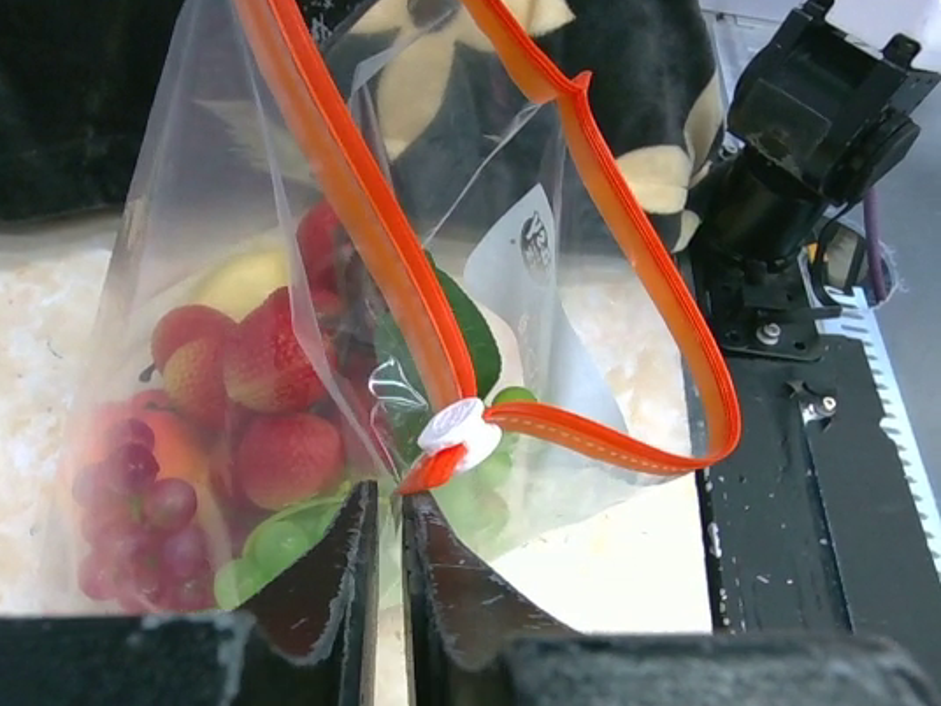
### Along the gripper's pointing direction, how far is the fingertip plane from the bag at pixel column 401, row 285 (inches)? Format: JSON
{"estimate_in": 1.3}

